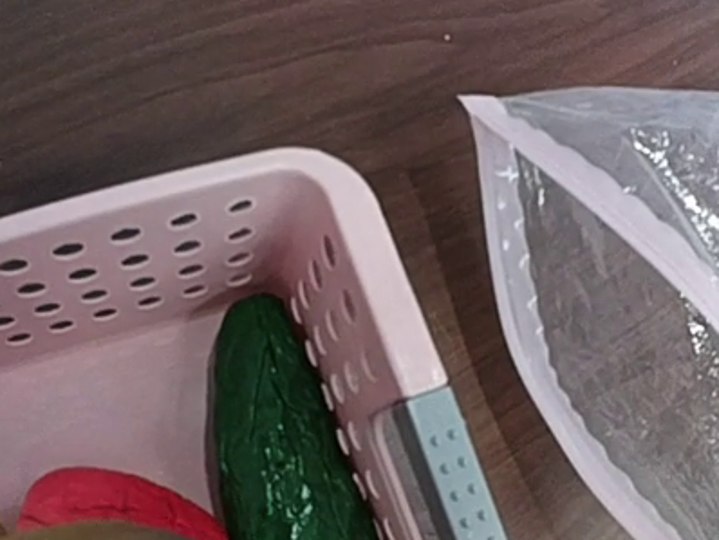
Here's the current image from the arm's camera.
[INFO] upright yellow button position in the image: No upright yellow button visible.
[INFO] green cucumber position in the image: 282,448
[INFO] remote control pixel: No remote control visible.
